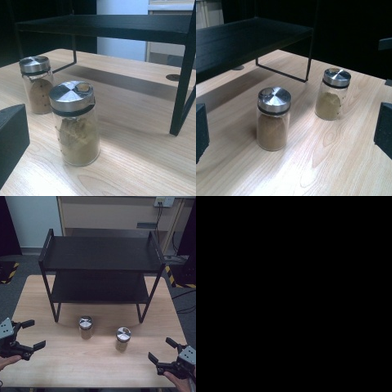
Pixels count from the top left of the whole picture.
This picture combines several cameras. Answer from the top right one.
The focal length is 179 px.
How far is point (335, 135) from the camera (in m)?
0.469
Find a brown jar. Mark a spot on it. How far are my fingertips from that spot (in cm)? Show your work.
Where the fingertips would meet: at (286, 110), depth ≈ 11.4 cm
Brown jar: at (273, 119), depth ≈ 36.1 cm
Ahead = object depth − fingertip depth = 36.1 − 11.4 = 24.7 cm
Right of the fingertips ≈ -0.6 cm
Down from the fingertips ≈ 3.4 cm
Straight-line distance = √(ahead² + right² + down²) = √(24.7² + (-0.6)² + 3.4²) = 24.9 cm
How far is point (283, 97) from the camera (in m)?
0.356
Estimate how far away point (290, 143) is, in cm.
43.7
